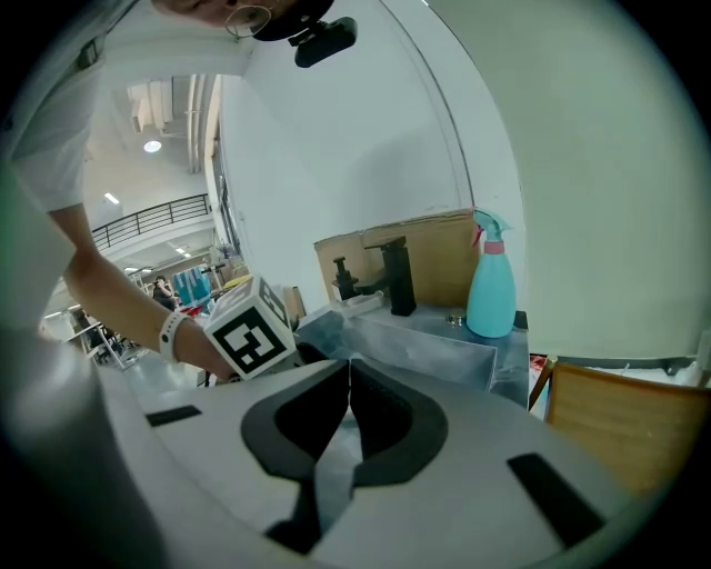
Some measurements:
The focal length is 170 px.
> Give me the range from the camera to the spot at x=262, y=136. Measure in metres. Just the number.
0.746
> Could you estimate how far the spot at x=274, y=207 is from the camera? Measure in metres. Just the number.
0.875
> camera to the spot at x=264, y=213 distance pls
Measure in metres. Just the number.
1.005
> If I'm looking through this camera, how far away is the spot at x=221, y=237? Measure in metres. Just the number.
3.806
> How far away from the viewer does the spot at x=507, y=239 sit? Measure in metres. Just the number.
0.249
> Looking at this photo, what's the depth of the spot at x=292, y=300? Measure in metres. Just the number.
1.043
